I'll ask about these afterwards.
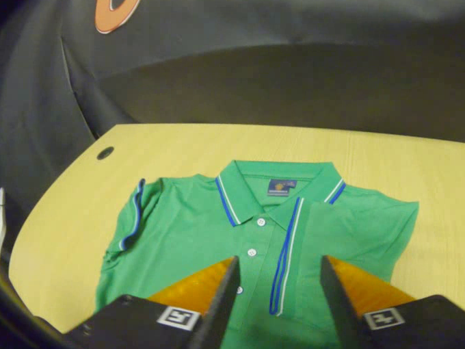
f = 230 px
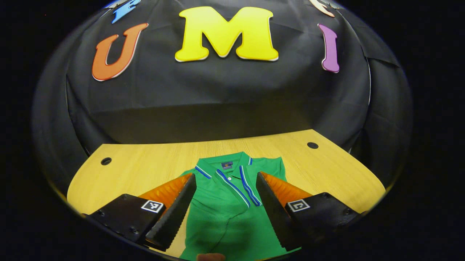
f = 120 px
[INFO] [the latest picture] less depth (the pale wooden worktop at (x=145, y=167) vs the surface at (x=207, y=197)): The surface at (x=207, y=197).
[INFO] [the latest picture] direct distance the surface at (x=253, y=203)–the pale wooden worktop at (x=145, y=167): 330 mm.
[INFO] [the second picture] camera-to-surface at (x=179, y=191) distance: 90 mm.
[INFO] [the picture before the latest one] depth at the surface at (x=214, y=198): 296 mm.
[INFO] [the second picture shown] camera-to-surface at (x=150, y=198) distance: 65 mm.
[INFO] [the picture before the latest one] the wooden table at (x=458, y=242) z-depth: 135 mm.
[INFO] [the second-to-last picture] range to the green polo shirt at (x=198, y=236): 251 mm.
